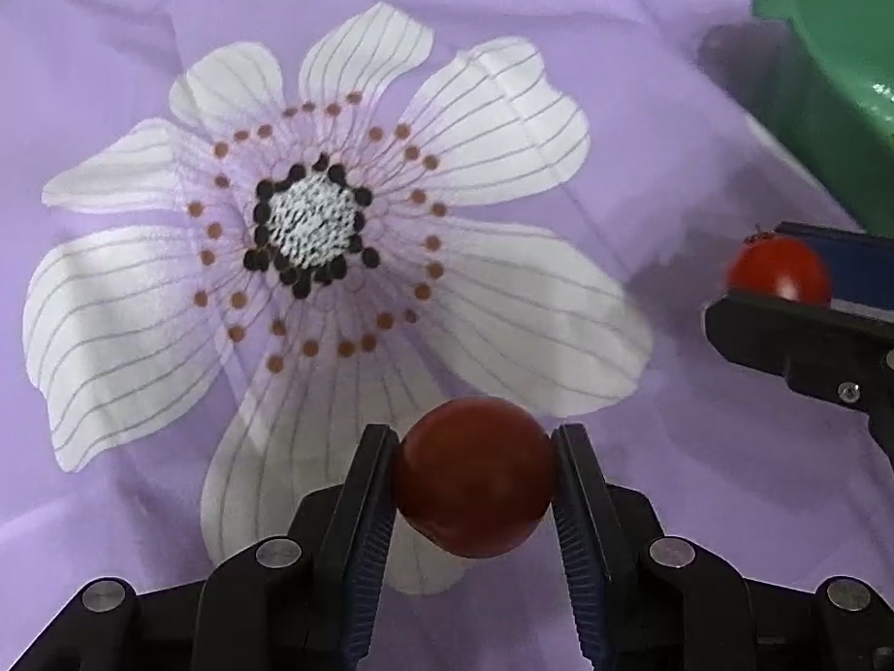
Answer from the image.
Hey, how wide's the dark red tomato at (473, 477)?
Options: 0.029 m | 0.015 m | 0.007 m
0.029 m
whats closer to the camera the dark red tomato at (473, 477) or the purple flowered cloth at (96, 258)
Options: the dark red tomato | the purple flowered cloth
the dark red tomato
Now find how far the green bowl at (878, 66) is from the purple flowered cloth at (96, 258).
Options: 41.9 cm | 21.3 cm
41.9 cm
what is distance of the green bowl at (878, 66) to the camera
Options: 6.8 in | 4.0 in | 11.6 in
11.6 in
